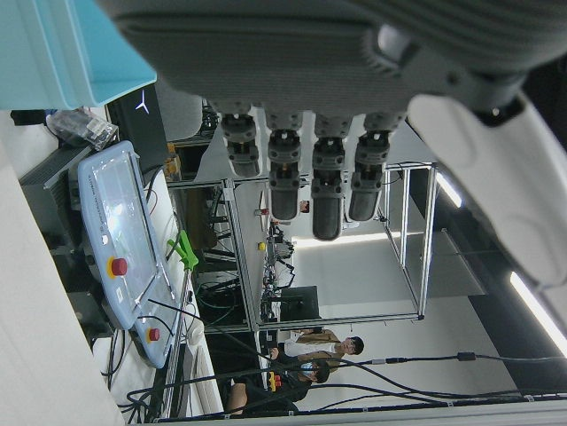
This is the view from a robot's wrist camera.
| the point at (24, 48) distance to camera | 16.7 in |
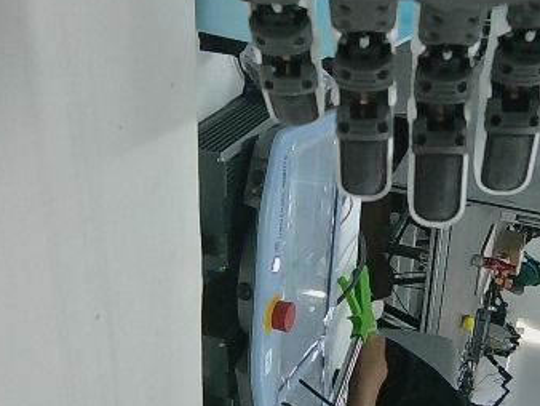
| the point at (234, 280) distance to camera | 29.2 in |
